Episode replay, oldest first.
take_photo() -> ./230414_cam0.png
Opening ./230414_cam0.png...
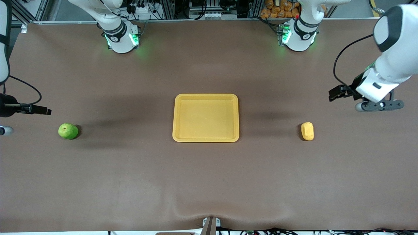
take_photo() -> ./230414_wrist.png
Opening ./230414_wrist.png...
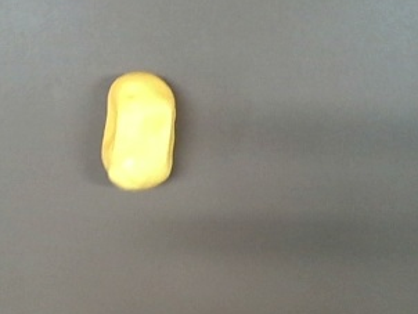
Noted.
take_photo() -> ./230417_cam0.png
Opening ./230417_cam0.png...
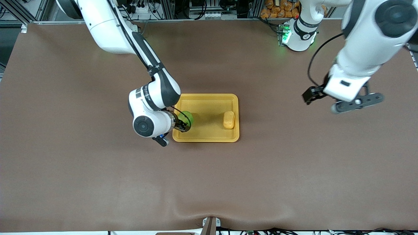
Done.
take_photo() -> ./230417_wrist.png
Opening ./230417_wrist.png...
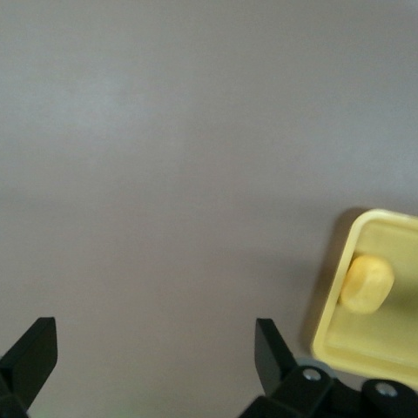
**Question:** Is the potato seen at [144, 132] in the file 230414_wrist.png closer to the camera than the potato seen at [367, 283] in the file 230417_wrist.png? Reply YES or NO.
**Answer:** YES.

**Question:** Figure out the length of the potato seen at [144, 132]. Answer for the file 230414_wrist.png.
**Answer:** 9.2 cm.

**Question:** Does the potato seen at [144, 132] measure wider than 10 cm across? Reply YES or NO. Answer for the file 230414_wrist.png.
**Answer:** NO.

